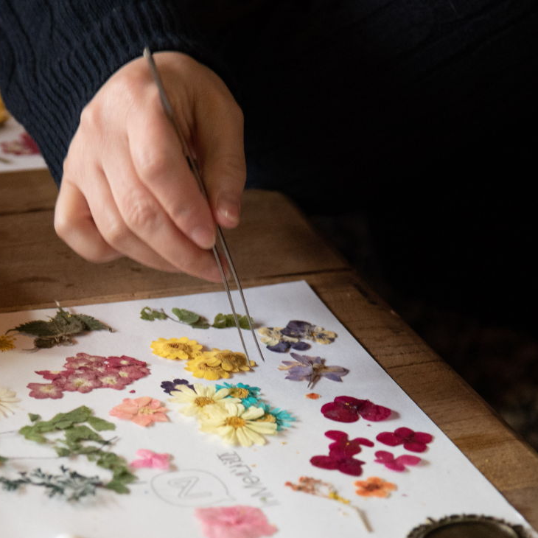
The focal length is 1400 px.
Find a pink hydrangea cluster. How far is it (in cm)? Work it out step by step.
Position in the image: (88, 376)
Endpoints: (28, 385), (147, 365)
Apparent span = √((147 - 28)² + (385 - 365)²) = 121 px
True span ≈ 5.2 cm
Depth = focal length × true span / apparent span = 1400 × 5.2 / 121 = 60.2 cm
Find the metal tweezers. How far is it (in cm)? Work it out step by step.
Position in the image: (219, 238)
Endpoints: (145, 47), (262, 360)
Apparent span = √((262 - 145)² + (360 - 47)²) = 334 px
True span ≈ 15.3 cm
Depth = focal length × true span / apparent span = 1400 × 15.3 / 334 = 64.1 cm
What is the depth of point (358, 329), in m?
0.649
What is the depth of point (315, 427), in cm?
57.3
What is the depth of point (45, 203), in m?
0.747
